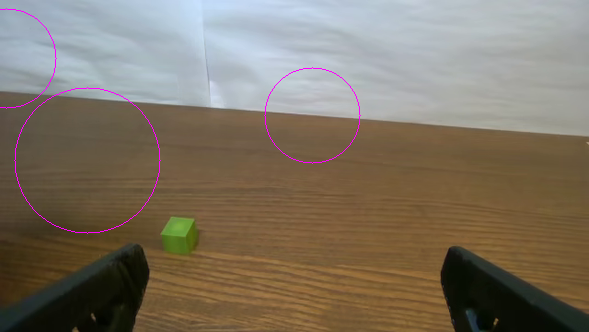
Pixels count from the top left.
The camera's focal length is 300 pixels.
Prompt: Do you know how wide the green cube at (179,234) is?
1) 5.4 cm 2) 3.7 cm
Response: 2

